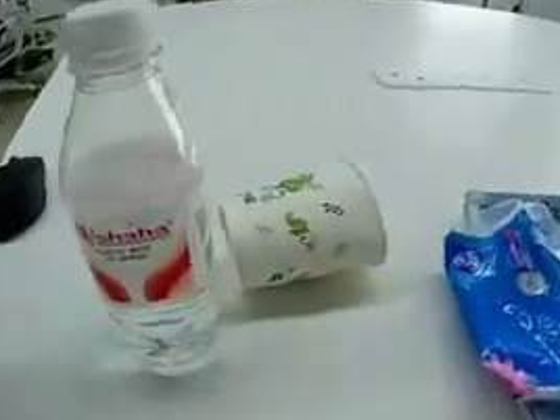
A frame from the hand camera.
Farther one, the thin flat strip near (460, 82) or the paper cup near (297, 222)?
the thin flat strip

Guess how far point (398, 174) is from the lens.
approximately 36.5 centimetres

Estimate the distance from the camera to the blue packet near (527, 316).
approximately 21.3 centimetres

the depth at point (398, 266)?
approximately 27.9 centimetres

